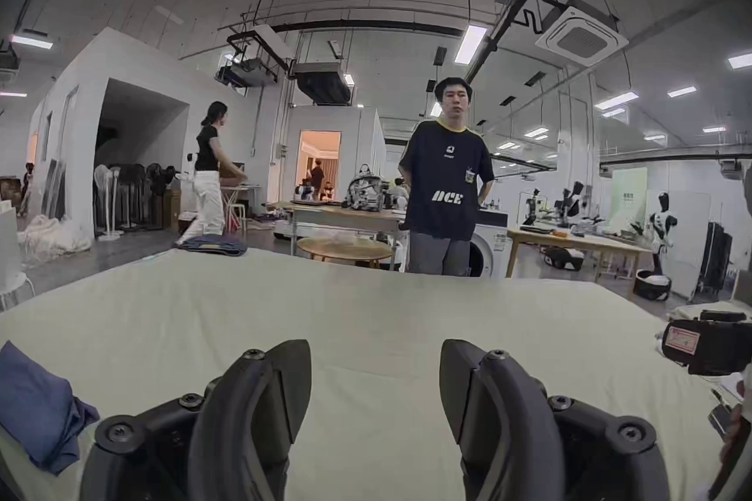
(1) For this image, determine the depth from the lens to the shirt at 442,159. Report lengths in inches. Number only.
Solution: 49.6
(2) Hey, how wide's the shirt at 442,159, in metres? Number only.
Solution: 0.439
